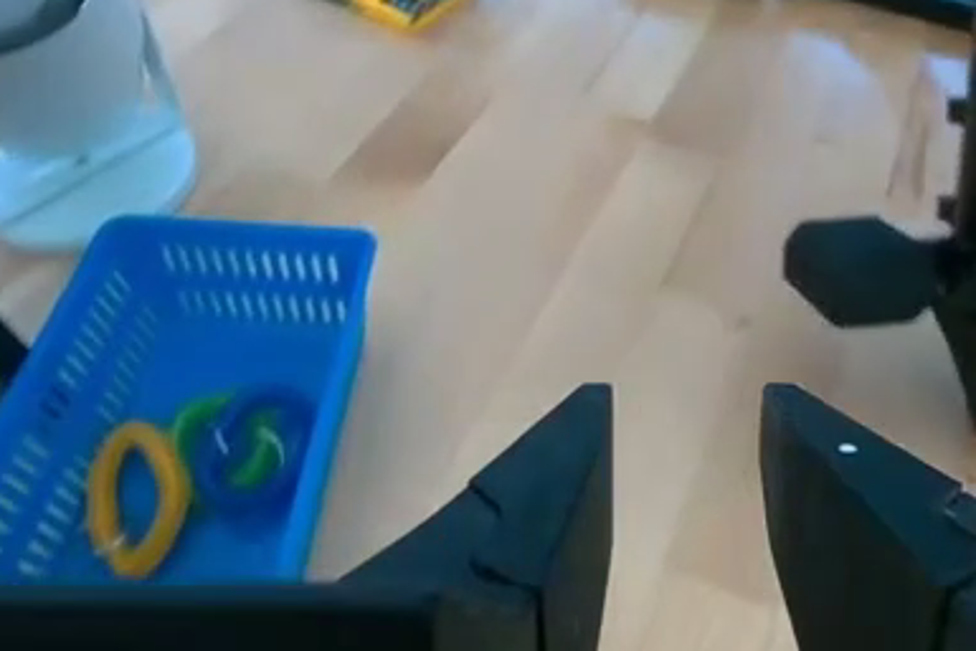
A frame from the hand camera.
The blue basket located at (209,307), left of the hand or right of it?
left

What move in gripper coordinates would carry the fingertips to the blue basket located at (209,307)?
19.0 cm left, 8.2 cm down, 24.3 cm forward

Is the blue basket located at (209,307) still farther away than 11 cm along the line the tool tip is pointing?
yes

